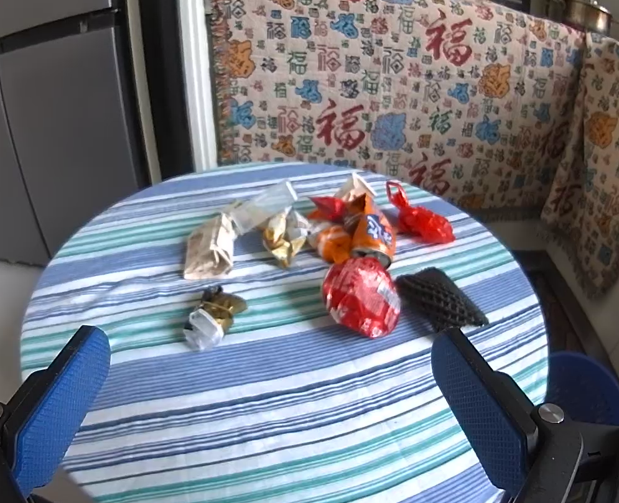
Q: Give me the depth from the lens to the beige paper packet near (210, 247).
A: 41.6 cm
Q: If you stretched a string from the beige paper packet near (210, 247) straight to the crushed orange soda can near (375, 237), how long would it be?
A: 18.6 cm
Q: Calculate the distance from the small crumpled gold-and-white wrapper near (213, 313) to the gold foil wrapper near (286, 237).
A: 13.9 cm
